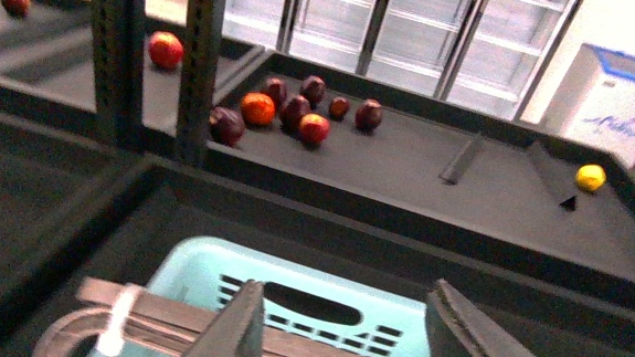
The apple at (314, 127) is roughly 7.6cm across.
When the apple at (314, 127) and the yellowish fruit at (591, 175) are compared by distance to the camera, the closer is the apple.
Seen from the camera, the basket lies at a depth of 44.8cm.
